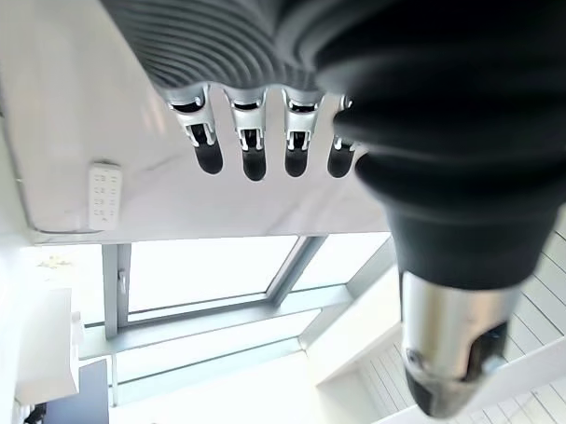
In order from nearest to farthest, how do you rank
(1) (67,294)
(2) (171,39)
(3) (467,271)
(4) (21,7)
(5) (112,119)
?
(3) (467,271)
(2) (171,39)
(4) (21,7)
(5) (112,119)
(1) (67,294)

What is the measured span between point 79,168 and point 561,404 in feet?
7.79

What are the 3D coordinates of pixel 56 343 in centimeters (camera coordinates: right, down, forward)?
(-59.7, 34.8, 77.2)

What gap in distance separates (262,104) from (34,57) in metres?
0.64

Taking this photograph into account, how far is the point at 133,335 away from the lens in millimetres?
2173

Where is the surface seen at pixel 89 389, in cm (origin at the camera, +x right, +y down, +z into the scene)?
(-72.6, 66.5, 108.0)

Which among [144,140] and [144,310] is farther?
[144,310]

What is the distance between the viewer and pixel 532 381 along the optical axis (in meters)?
1.42

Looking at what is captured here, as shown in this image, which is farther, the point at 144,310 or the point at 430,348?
the point at 144,310

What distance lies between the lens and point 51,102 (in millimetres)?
608

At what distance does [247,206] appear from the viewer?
1.01m

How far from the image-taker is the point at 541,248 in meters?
0.06

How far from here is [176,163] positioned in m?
0.80

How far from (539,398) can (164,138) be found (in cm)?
225.2

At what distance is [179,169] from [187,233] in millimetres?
267

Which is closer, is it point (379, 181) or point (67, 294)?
point (379, 181)

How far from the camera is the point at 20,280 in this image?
0.62m

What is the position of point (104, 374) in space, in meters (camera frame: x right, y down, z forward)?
(-0.690, 0.631, 1.122)

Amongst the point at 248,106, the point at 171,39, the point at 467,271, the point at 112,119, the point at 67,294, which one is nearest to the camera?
the point at 467,271

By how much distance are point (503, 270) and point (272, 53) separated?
0.08m

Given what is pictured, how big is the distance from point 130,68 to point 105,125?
0.453 ft

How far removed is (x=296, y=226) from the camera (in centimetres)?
119.9

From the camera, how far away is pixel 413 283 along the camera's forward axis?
75 mm
